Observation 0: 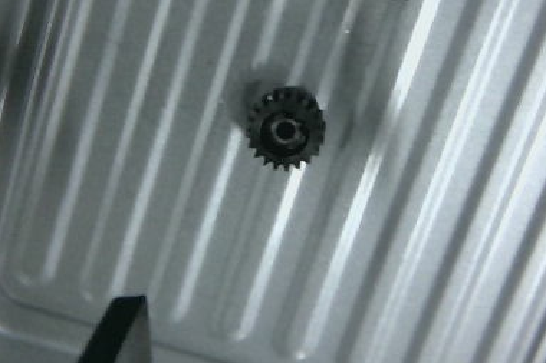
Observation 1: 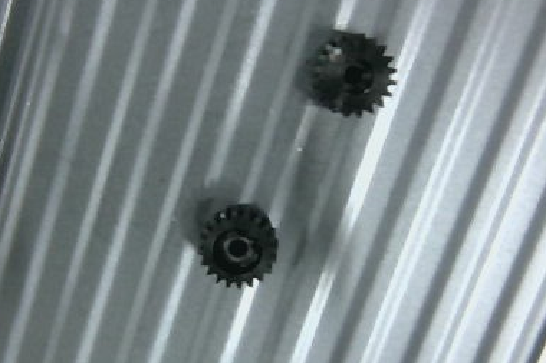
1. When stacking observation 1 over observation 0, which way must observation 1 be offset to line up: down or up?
up
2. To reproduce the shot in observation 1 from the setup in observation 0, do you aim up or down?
up
